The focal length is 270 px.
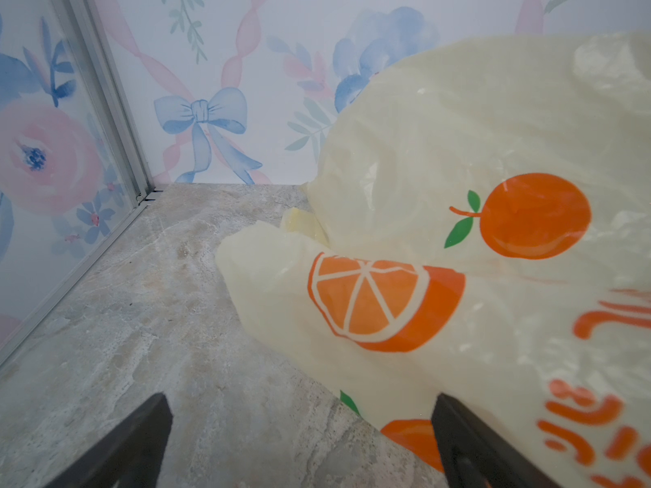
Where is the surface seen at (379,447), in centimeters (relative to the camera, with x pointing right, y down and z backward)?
(3.3, 11.9, -17.0)

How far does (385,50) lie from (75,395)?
484mm

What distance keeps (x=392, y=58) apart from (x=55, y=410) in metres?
0.50

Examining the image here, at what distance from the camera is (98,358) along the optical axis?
0.20 meters

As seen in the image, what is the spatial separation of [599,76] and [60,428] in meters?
0.36

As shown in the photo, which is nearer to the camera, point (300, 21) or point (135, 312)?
point (135, 312)

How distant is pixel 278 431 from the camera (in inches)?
6.75

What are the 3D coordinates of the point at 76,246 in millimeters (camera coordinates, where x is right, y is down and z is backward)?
(-333, 3, -338)

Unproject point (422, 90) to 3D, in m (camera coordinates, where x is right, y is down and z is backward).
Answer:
(0.069, -0.102, -0.204)

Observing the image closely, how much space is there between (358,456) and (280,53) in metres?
0.44

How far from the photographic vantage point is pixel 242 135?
436 mm

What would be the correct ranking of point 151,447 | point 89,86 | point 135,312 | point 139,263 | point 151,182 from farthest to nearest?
1. point 151,182
2. point 89,86
3. point 139,263
4. point 135,312
5. point 151,447

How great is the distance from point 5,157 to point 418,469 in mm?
444

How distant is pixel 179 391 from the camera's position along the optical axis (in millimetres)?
185

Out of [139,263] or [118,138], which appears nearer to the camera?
[139,263]

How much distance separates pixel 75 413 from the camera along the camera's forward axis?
169 mm

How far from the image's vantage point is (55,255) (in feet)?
1.01

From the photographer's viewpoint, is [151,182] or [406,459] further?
[151,182]

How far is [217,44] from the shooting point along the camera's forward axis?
1.214ft

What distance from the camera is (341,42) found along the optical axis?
38.2cm

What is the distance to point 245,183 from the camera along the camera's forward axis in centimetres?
47.5

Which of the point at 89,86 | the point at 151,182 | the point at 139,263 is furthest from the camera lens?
the point at 151,182

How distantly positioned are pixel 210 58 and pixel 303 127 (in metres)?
0.16
